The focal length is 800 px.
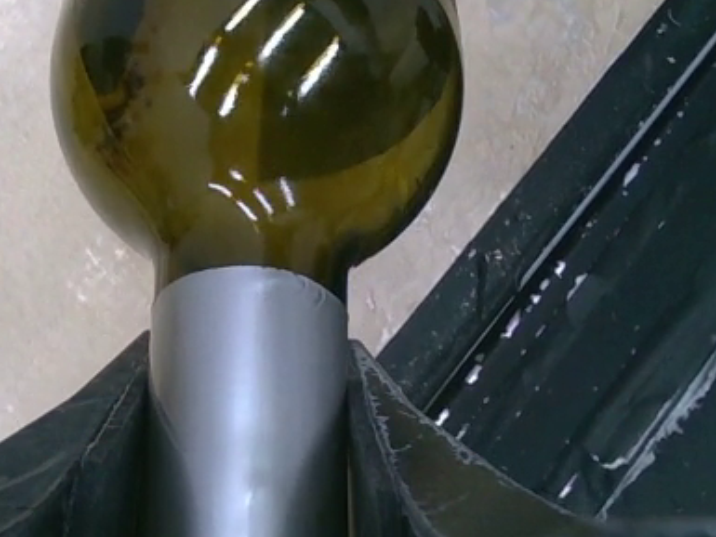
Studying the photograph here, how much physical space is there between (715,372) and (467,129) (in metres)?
0.117

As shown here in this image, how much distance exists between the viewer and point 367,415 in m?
0.105

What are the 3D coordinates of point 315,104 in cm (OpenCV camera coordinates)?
(-0.7, -2.5, 12.0)

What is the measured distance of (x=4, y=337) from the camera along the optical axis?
23.6 centimetres

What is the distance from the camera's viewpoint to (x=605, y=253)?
0.923 ft

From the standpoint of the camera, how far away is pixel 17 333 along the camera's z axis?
0.237 m

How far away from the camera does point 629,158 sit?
287mm

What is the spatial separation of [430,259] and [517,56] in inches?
3.09

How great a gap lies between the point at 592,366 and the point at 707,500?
2.29 inches

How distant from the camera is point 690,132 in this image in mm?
292

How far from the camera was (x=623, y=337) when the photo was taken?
0.918ft

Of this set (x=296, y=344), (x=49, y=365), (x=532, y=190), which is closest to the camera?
(x=296, y=344)

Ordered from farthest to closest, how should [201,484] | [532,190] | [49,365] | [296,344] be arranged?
1. [532,190]
2. [49,365]
3. [296,344]
4. [201,484]

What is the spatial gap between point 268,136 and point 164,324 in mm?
32

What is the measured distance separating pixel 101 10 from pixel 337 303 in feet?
0.194

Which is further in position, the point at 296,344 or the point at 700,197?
the point at 700,197

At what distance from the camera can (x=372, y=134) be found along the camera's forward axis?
0.125 m

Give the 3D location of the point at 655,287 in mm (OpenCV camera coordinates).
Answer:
(101, 6, 284)

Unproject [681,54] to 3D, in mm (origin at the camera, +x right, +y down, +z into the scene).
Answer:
(117, -78, 296)

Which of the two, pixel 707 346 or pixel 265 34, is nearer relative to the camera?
pixel 265 34

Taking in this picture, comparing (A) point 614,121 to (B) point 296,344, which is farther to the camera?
(A) point 614,121

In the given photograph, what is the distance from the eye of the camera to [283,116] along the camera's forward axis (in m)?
0.119

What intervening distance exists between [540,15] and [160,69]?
0.656 feet
